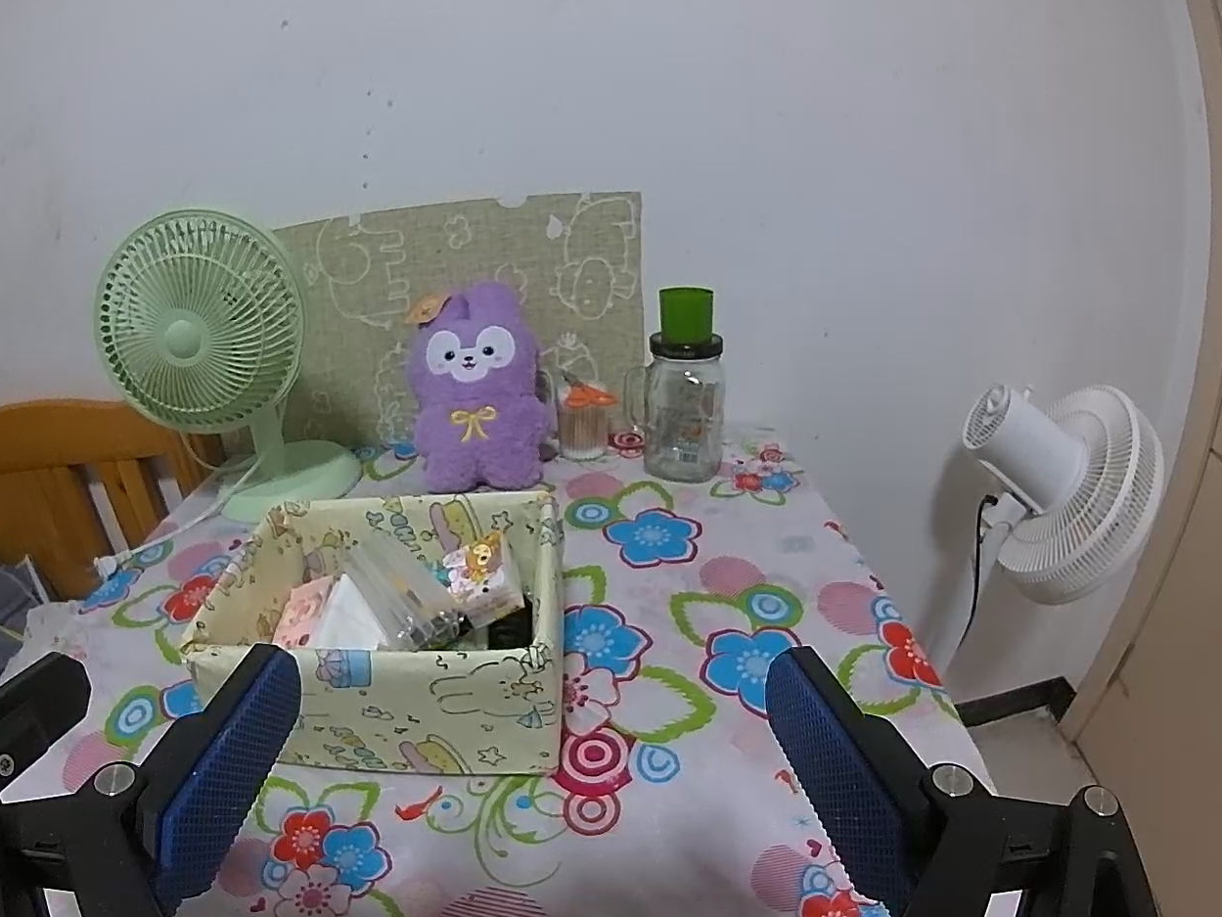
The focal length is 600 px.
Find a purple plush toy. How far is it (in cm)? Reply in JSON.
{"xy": [478, 392], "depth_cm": 58.4}
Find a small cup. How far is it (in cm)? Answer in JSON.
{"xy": [586, 422], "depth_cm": 63.3}
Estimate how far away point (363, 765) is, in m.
0.299
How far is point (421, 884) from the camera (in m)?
0.244
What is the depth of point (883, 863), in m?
0.060
